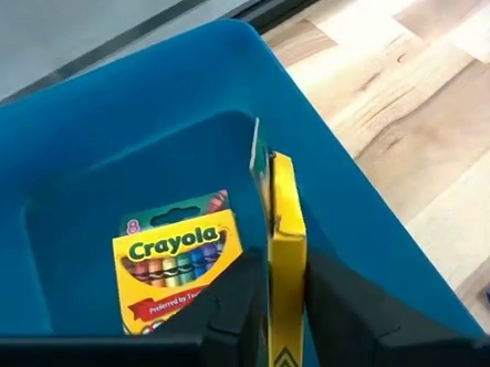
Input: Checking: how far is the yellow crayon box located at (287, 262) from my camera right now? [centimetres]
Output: 9.1
